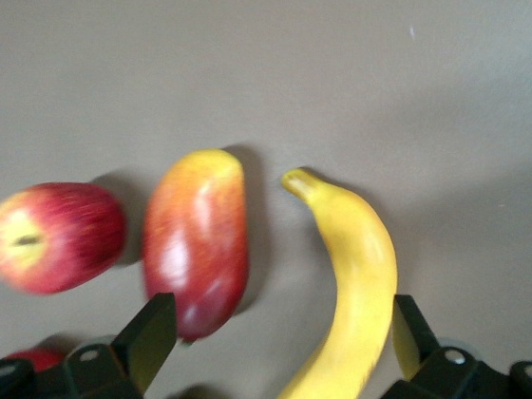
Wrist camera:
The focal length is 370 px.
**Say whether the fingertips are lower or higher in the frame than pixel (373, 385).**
higher

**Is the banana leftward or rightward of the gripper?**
right

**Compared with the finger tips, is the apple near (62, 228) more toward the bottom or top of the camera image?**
top

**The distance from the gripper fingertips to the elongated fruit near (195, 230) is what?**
7.6 cm

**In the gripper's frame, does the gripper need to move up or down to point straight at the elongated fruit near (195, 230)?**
up

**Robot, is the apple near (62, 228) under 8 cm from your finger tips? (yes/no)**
no

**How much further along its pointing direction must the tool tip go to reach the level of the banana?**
4.7 cm

